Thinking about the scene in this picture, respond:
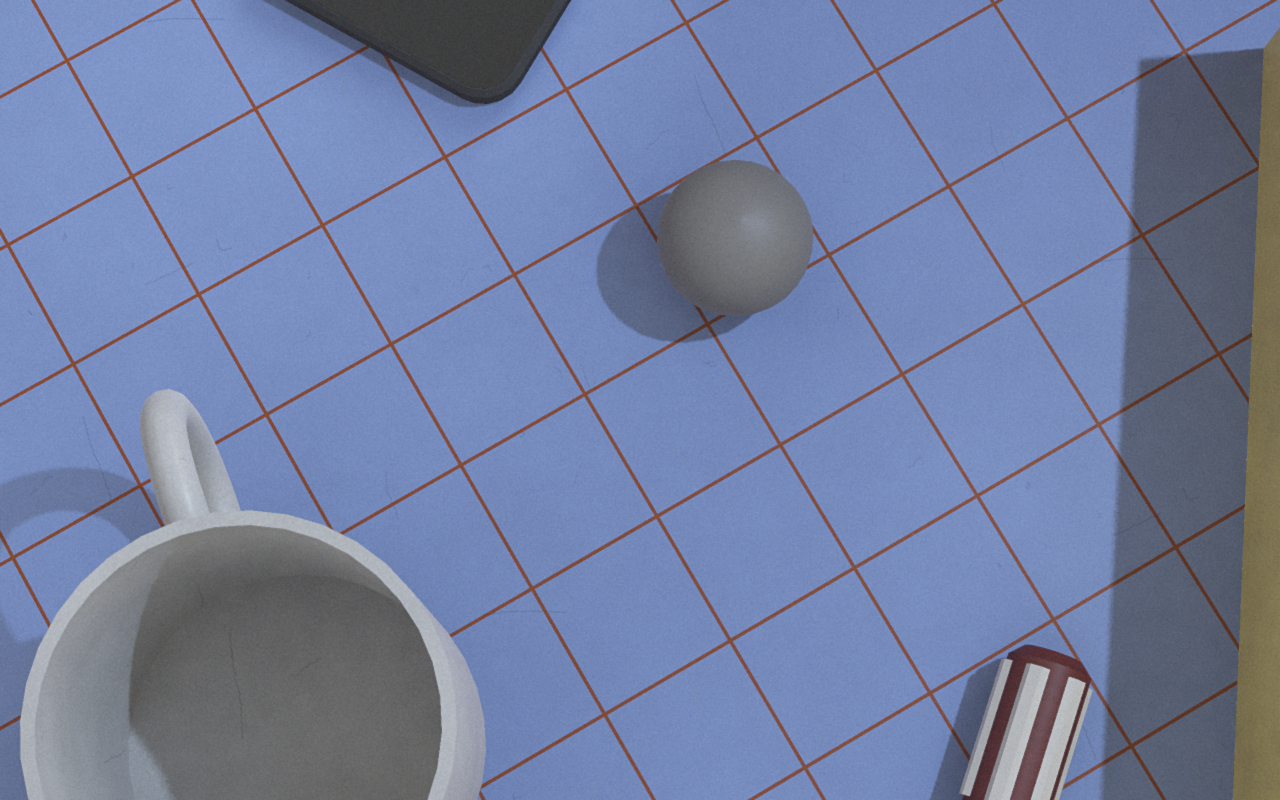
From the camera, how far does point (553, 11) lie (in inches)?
23.71

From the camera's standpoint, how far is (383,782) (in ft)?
1.871

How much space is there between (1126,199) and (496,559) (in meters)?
0.182

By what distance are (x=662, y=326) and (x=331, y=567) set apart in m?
0.104

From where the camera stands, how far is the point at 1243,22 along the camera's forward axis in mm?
610

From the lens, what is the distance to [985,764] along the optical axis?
558 millimetres

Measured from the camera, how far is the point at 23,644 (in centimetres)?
58.0

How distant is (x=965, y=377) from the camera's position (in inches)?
23.34

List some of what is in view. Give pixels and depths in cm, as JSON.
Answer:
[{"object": "ball", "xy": [735, 238], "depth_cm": 56.1}]

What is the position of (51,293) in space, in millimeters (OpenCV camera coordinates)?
(-147, -27, 596)

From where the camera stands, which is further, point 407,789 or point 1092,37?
point 1092,37

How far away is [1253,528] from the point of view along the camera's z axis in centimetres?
57.6

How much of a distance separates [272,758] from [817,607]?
0.136 meters

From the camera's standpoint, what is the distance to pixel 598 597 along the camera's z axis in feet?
1.911

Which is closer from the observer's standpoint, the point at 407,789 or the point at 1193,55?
the point at 407,789

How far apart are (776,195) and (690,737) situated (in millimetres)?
132

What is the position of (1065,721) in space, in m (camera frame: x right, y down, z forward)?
(0.099, 0.075, 0.557)
